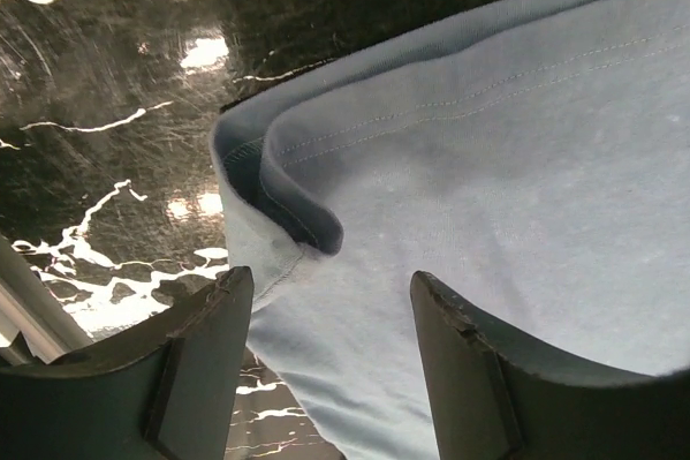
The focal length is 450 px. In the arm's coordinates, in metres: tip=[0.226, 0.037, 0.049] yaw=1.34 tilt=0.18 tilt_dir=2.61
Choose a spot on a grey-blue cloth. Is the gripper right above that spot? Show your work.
Grey-blue cloth: pixel (508, 150)
Where the gripper would land: (327, 209)
Gap right in the picture ~ 0.068 m
Gap up in the picture ~ 0.026 m
Picture right, in the arm's axes = (cos(yaw), sin(yaw)) = (cos(1.34), sin(1.34)) = (0.229, 0.973)
Picture up, in the arm's axes = (-sin(yaw), cos(yaw)) = (-0.973, 0.229)
Move = gap right * picture right + gap up * picture up = 0.068 * (0.229, 0.973) + 0.026 * (-0.973, 0.229) = (-0.010, 0.072) m
Target = tip + move = (0.226, 0.037) + (-0.010, 0.072) = (0.216, 0.109) m
Distance to move = sqrt((-0.010)**2 + 0.072**2) = 0.073 m
Lined up (within 0.02 m)? 0.073 >= 0.02, so no
